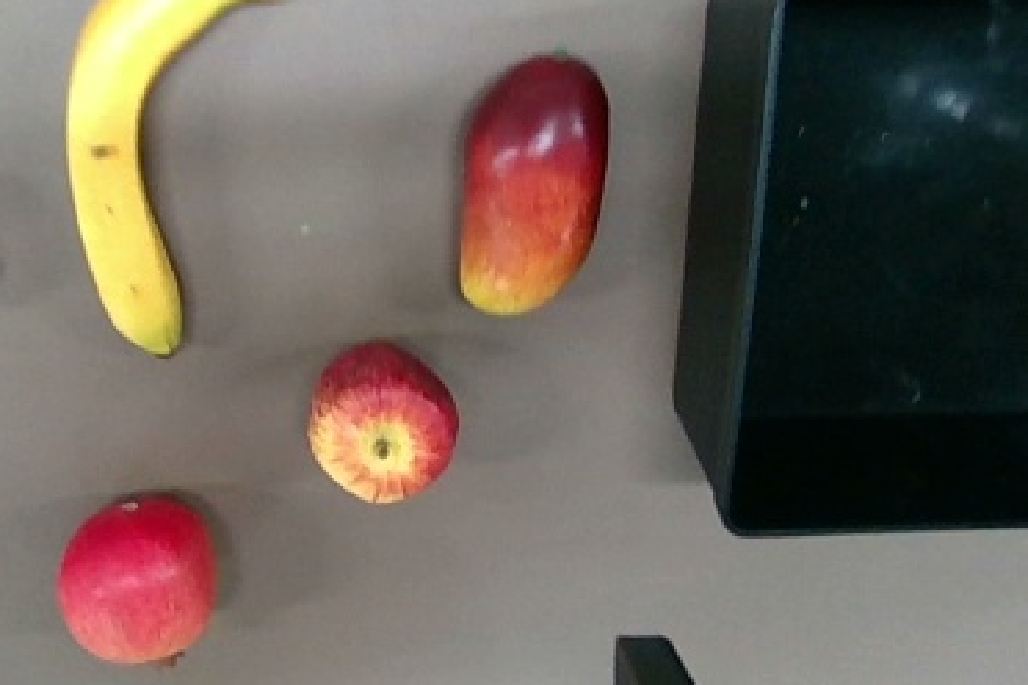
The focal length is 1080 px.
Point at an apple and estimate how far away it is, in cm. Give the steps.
Location: (379, 421)
Edges: (324, 368), (436, 480)
Apparent size = sqrt((436 - 324)**2 + (480 - 368)**2) = 158 px
Real size ~ 7.3 cm
Distance = focal length * real size / apparent size = 1080 * 7.3 / 158 = 49.9 cm
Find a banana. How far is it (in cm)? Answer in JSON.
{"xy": [125, 156], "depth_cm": 46.7}
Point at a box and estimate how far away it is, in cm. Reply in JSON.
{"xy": [974, 487], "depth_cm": 49.3}
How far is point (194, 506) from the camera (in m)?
0.56
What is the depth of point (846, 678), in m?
0.61
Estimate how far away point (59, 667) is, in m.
0.59
